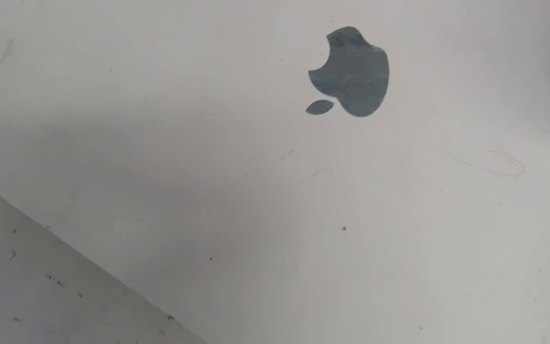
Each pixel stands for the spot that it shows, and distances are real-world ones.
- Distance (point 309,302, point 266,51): 3.4 in
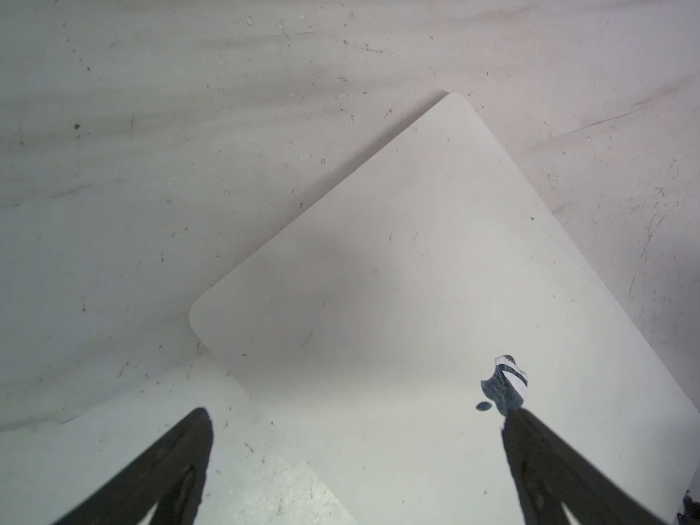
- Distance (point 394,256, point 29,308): 7.0 in
